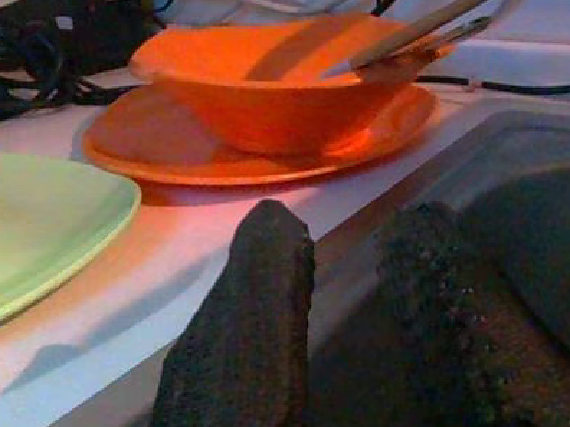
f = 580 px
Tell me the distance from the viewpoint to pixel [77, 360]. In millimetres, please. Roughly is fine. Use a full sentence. From where the picture was taken, pixel [77, 360] is about 193 mm away.
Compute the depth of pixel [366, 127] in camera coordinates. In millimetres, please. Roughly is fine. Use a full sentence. The distance between the camera and pixel [366, 127] comes out to 334 mm.
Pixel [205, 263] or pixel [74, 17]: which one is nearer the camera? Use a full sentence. For pixel [205, 263] versus pixel [74, 17], closer to the camera is pixel [205, 263].
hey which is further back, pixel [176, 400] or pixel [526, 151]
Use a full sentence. In this photo, of pixel [176, 400] and pixel [526, 151], the more distant one is pixel [526, 151].
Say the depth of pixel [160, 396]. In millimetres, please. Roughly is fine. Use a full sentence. The estimated depth of pixel [160, 396] from the camera is 70 mm.
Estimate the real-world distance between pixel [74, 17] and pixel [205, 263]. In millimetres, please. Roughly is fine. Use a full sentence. The segment joining pixel [74, 17] and pixel [205, 263] has a length of 435 mm.
